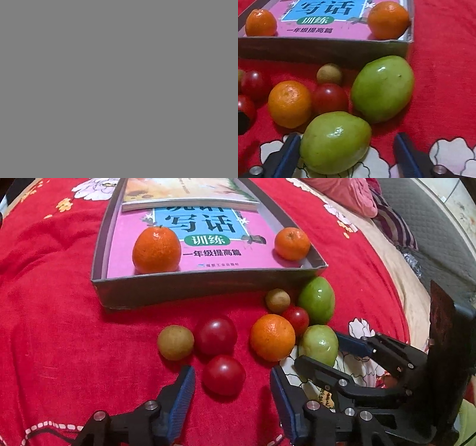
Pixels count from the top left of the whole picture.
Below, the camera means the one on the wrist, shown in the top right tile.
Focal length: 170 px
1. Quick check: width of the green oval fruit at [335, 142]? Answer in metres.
Roughly 0.042 metres.
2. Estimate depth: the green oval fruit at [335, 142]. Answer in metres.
Roughly 0.102 metres.
